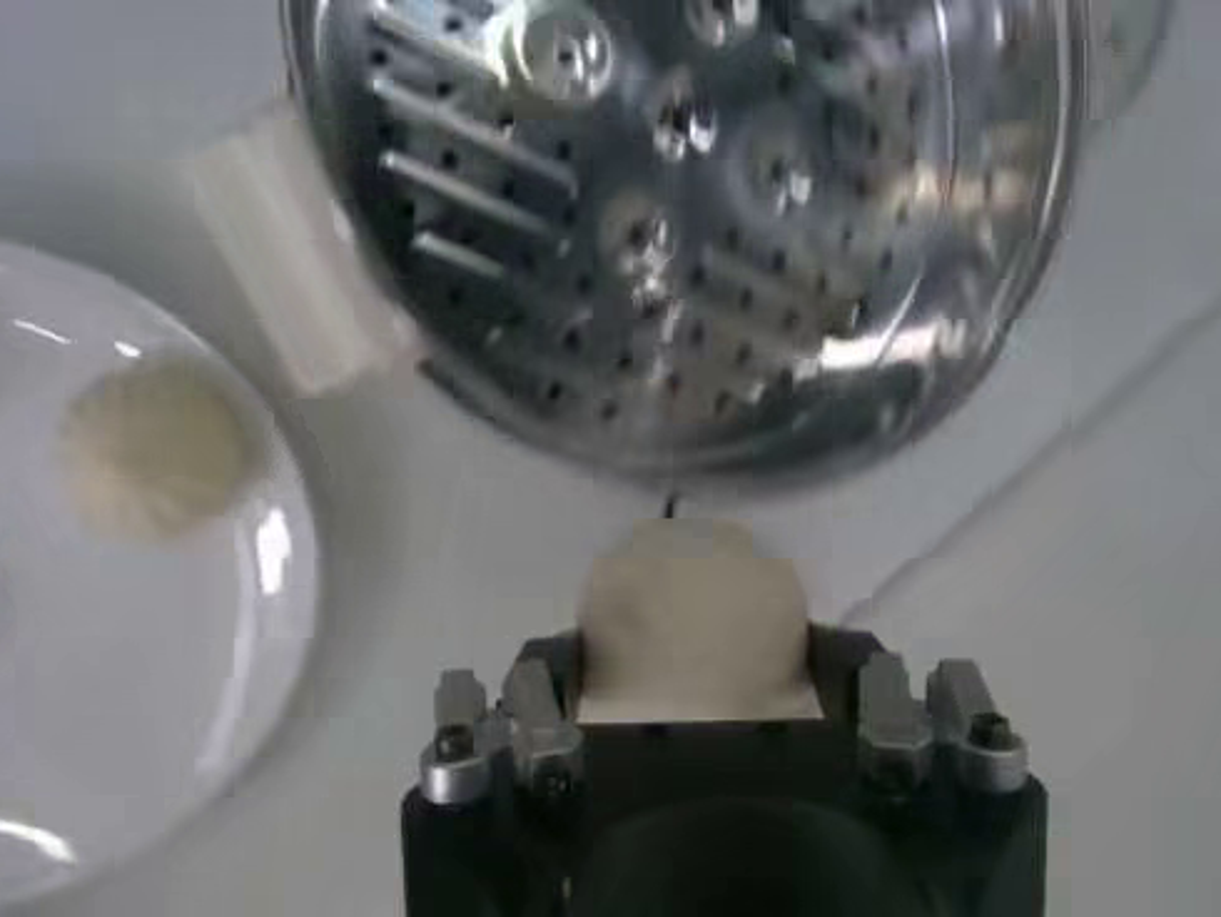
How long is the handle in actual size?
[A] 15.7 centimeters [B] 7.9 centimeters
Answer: [B]
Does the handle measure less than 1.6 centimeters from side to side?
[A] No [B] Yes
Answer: [A]
